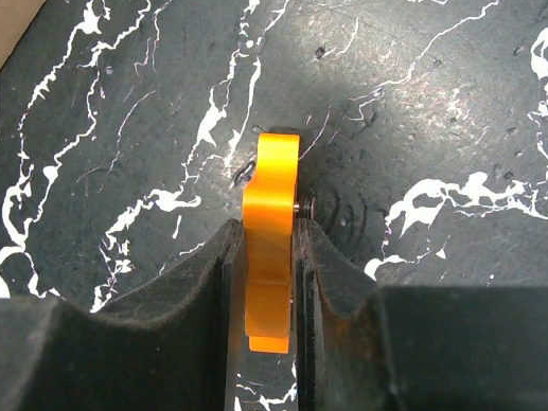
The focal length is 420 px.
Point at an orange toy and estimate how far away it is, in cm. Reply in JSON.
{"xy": [268, 199], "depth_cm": 13.3}
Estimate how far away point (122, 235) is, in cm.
18.9
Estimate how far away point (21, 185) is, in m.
0.191
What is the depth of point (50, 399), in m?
0.037
